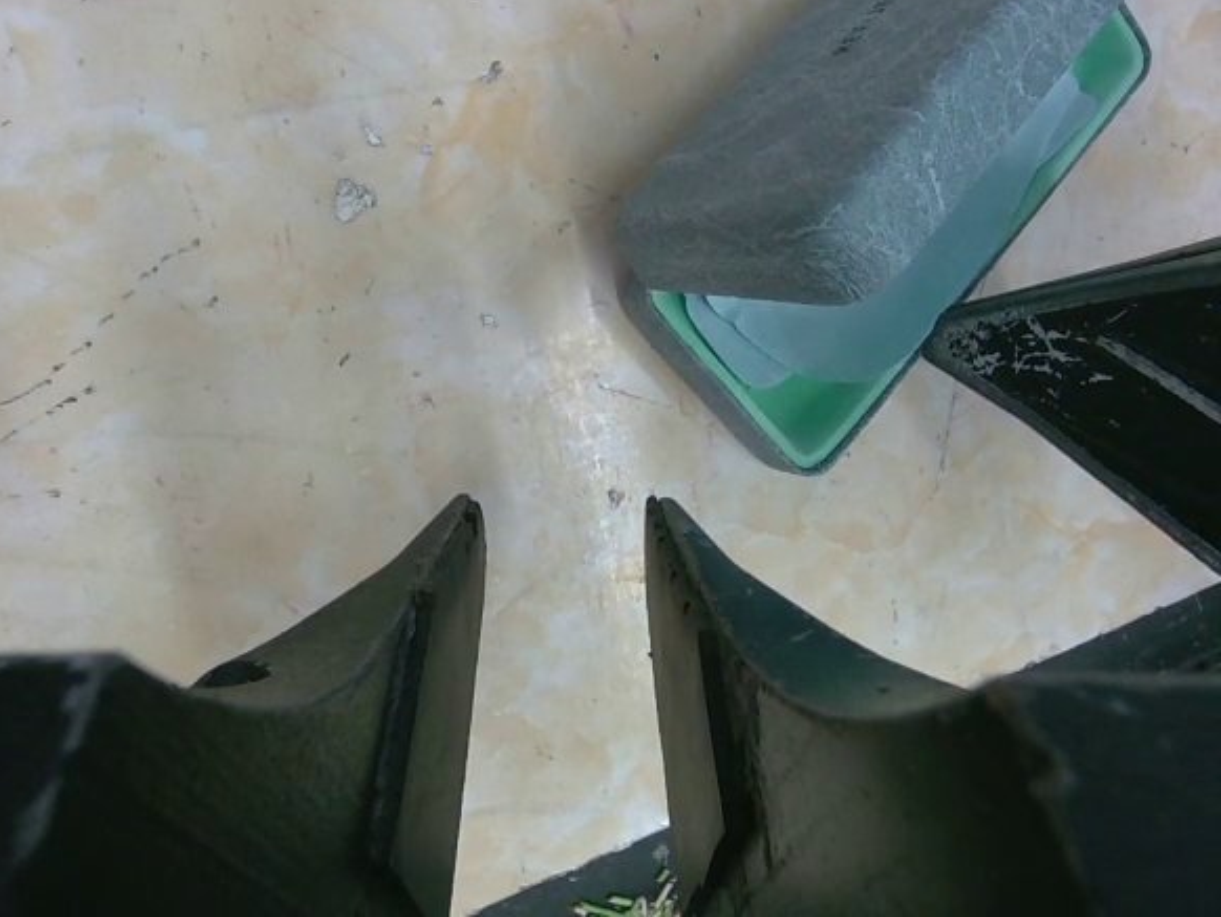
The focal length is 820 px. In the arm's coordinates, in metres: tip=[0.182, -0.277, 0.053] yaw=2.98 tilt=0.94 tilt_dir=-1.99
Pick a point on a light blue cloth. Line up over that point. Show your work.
Light blue cloth: at (770, 340)
Spot straight below the gripper: (508, 502)
Offset right in the picture ≈ 0.061 m
Offset up in the picture ≈ 0.037 m
Picture right, in the arm's axes = (cos(yaw), sin(yaw)) = (cos(2.98), sin(2.98)) = (-0.987, 0.161)
Picture up, in the arm's axes = (-sin(yaw), cos(yaw)) = (-0.161, -0.987)
Move = offset right · picture right + offset up · picture up = 0.061 · (-0.987, 0.161) + 0.037 · (-0.161, -0.987) = (-0.066, -0.027) m
Goal = tip + move = (0.182, -0.277) + (-0.066, -0.027) = (0.116, -0.304) m
Length of the move = √((-0.066)² + (-0.027)²) = 0.071 m
Already lined up (within 0.02 m)? 0.071 ≥ 0.02, so no
